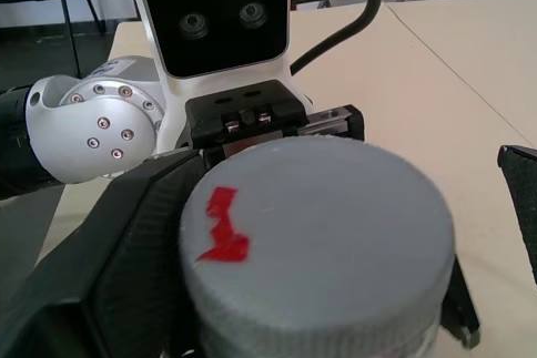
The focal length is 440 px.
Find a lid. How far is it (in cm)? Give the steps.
Position in the image: (316, 239)
Endpoints: (181, 249), (453, 249)
Apparent size = 453 - 181 = 272 px
True size ≈ 4.3 cm
Depth = focal length · true size / apparent size = 440 · 4.3 / 272 = 7.0 cm
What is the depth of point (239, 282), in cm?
6.2
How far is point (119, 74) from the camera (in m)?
0.213
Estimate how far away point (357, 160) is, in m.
0.084
